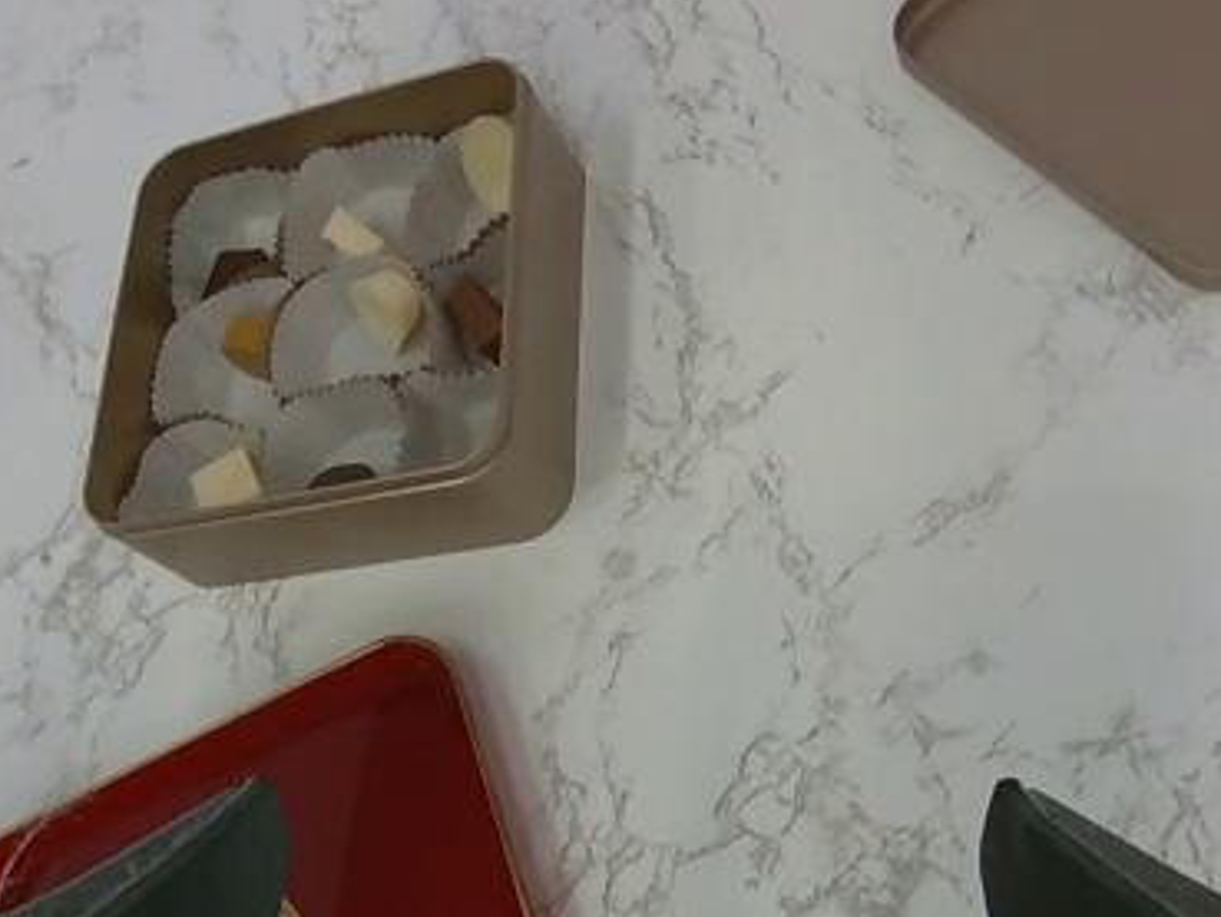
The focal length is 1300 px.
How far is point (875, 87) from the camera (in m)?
0.507
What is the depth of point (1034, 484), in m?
0.429
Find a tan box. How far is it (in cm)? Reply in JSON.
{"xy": [511, 488], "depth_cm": 46.0}
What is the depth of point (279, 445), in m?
0.519
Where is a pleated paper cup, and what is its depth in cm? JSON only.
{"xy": [233, 213], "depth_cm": 57.2}
